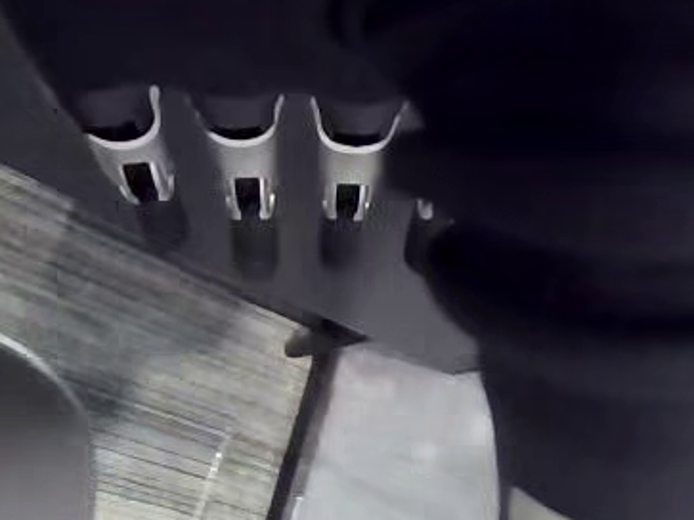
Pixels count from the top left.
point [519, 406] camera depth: 69 millimeters
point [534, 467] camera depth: 73 millimeters
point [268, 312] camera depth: 660 millimeters
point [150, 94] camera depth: 88 millimeters
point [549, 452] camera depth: 70 millimeters
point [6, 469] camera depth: 93 millimeters
